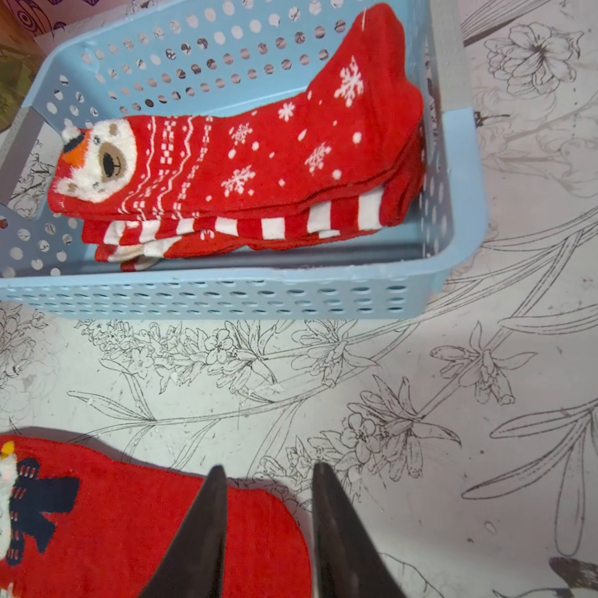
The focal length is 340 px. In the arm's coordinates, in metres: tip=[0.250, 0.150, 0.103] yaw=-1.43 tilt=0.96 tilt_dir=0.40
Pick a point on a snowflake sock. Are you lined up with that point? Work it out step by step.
Snowflake sock: at (314, 148)
Spot straight below the gripper: (331, 478)
Gap right in the picture ≈ 0.015 m (as if seen from straight overhead; perspective puts the point's pixel left of the landing spot)
Gap up in the picture ≈ 0.147 m
Picture right, in the arm's axes = (cos(yaw), sin(yaw)) = (cos(-1.43), sin(-1.43)) = (0.140, -0.990)
Picture up, in the arm's axes = (-sin(yaw), cos(yaw)) = (0.990, 0.140)
Move = gap right × picture right + gap up × picture up = 0.015 × (0.140, -0.990) + 0.147 × (0.990, 0.140) = (0.148, 0.006) m
New position = tip + move = (0.250, 0.150) + (0.148, 0.006) = (0.398, 0.156) m
Distance to move = √(0.148² + 0.006²) = 0.148 m
Lined up (within 0.02 m)? 0.148 ≥ 0.02, so no
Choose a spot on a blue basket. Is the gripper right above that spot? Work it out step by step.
Blue basket: at (118, 71)
Spot straight below the gripper: (331, 478)
Gap right in the picture ≈ -0.150 m
Gap up in the picture ≈ 0.290 m
Picture right, in the arm's axes = (cos(yaw), sin(yaw)) = (cos(-1.43), sin(-1.43)) = (0.140, -0.990)
Picture up, in the arm's axes = (-sin(yaw), cos(yaw)) = (0.990, 0.140)
Move = gap right × picture right + gap up × picture up = -0.150 × (0.140, -0.990) + 0.290 × (0.990, 0.140) = (0.266, 0.189) m
New position = tip + move = (0.250, 0.150) + (0.266, 0.189) = (0.516, 0.339) m
Distance to move = √(0.266² + 0.189²) = 0.326 m
Lined up (within 0.02 m)? 0.326 ≥ 0.02, so no
